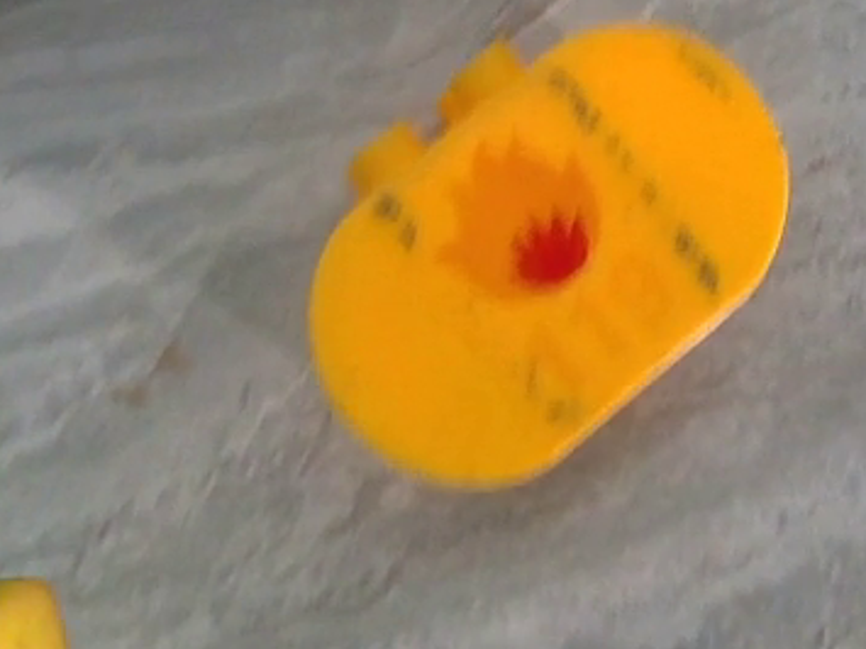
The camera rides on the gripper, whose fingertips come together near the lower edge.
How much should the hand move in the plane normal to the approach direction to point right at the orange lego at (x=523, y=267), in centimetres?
right 0.5 cm, then up 2.3 cm

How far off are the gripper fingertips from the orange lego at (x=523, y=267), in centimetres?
approximately 4.1 cm

